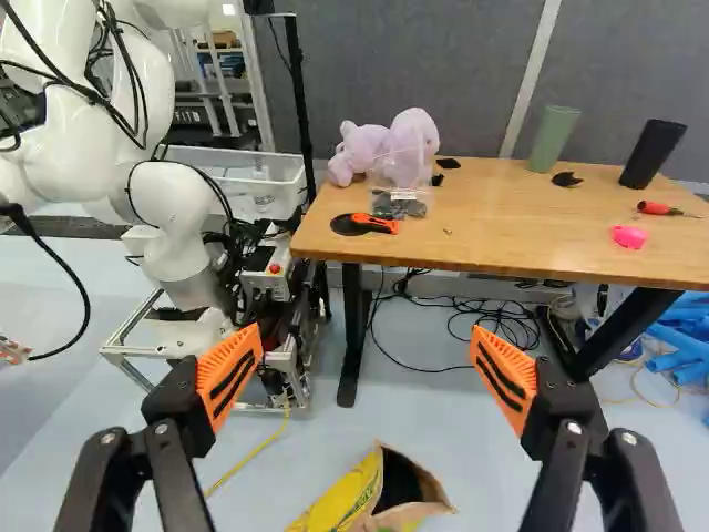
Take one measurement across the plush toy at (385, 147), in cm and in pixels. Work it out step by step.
Physical size ~ 27.9 cm
Edge pixels: (337, 147), (439, 147)
Size in pixels = 439 - 337 = 102 px
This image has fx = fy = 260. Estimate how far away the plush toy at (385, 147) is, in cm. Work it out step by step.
Depth = focal length * physical size / size in pixels = 260 * 27.9 / 102 = 71.1 cm
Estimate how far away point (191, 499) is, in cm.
8.2
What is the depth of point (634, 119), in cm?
86.3
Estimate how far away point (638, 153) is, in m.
0.706
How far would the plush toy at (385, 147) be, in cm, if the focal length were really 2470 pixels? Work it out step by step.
Depth = focal length * physical size / size in pixels = 2470 * 27.9 / 102 = 675.6 cm
